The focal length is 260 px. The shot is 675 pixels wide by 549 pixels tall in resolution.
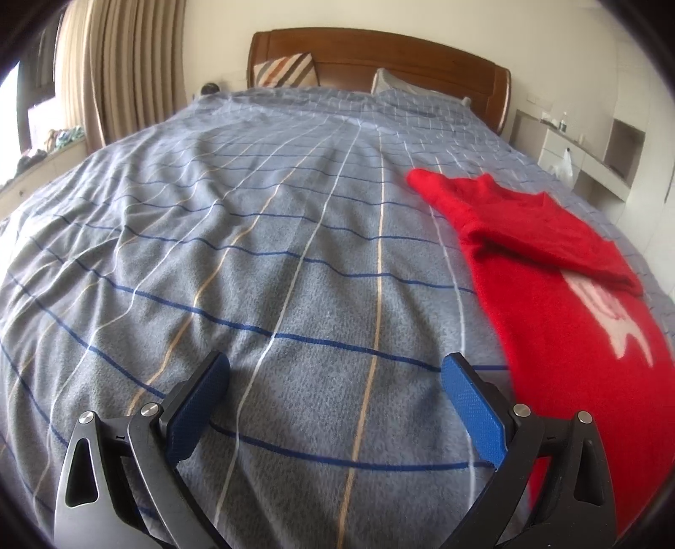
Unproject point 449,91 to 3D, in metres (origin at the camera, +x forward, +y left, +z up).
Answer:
(1.224, -0.737, 1.203)

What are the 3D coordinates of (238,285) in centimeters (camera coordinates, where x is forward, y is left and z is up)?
(13.2, 5.1, -0.3)

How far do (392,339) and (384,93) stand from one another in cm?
145.7

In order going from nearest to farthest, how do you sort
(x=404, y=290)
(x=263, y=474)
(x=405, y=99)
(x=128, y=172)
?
(x=263, y=474)
(x=404, y=290)
(x=128, y=172)
(x=405, y=99)

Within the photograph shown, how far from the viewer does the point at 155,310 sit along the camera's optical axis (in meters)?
0.118

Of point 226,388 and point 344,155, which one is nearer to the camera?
point 226,388

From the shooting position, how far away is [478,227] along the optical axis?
0.159 m

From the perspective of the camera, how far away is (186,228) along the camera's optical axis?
0.174m

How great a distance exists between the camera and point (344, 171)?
277mm

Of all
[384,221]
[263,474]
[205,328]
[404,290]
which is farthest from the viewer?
[384,221]

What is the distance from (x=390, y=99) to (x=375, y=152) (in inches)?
42.14

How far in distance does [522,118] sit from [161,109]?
272.9 centimetres

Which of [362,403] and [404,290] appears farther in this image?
[404,290]

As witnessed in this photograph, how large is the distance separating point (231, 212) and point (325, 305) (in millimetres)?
121

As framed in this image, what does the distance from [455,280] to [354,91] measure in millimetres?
1670

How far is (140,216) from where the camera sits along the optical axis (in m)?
0.182

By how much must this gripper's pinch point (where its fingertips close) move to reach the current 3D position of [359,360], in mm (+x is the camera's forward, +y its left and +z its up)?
(-23, -11, 0)

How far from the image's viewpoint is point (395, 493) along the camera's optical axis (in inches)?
2.64

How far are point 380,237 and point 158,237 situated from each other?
0.550 ft

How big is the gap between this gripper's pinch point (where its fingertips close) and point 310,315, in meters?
0.022

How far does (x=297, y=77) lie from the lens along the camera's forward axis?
4.098 feet

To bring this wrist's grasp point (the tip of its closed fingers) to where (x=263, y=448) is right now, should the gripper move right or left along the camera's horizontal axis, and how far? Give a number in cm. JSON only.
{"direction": "left", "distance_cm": 2.5}

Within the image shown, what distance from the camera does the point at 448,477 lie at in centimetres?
7.0

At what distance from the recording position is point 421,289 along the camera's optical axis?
0.144 metres

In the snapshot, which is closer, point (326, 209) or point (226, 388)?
point (226, 388)

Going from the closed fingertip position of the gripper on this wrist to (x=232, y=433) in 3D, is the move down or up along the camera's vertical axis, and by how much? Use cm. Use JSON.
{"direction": "down", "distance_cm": 2.3}

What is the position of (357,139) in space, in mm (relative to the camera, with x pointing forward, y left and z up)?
(430, -43, 258)
